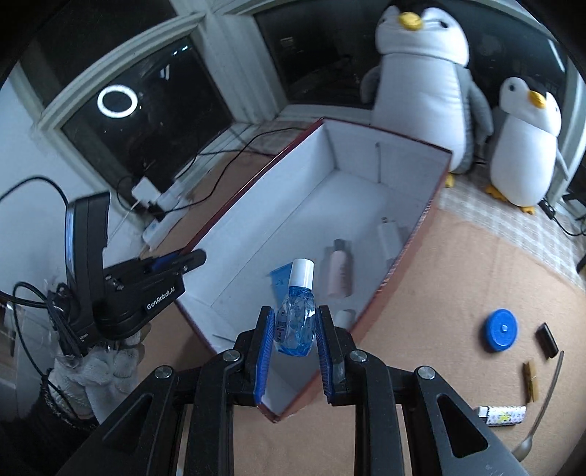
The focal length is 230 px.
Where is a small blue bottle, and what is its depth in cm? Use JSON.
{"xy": [296, 316], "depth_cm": 11.3}
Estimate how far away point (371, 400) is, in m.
0.055
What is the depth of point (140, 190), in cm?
36.8
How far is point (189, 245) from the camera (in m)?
0.231
